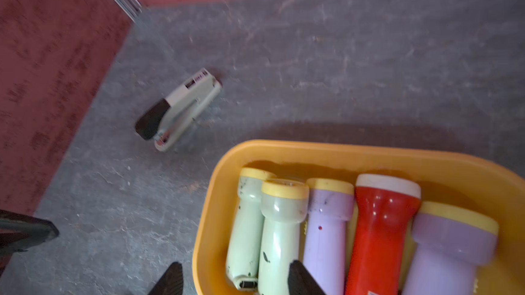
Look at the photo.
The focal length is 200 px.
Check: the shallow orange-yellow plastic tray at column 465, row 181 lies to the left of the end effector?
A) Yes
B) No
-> B)
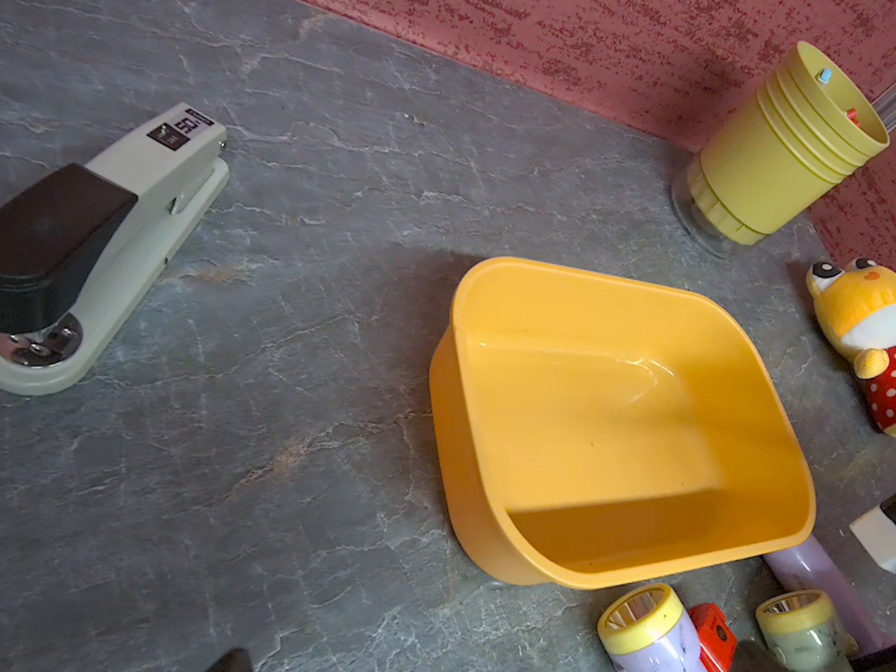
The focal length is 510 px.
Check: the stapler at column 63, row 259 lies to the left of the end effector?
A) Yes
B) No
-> A)
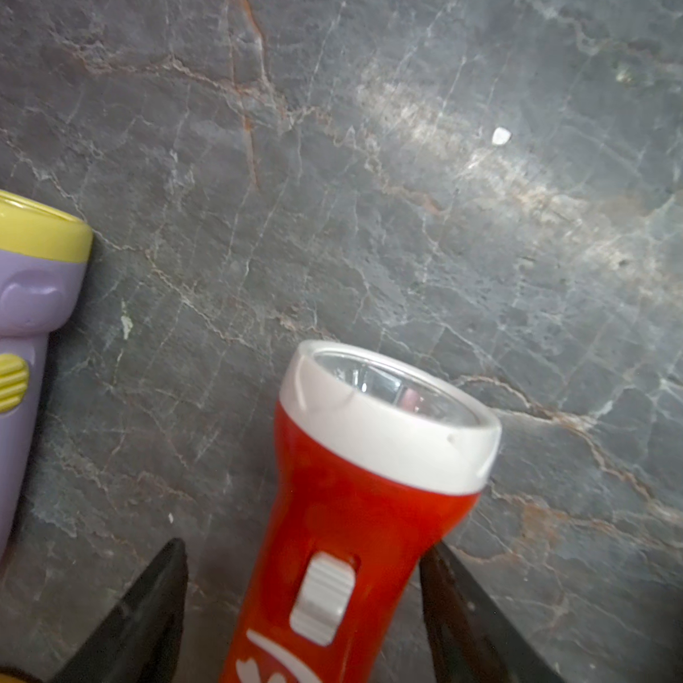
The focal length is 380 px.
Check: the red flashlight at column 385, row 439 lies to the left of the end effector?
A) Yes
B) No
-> B)
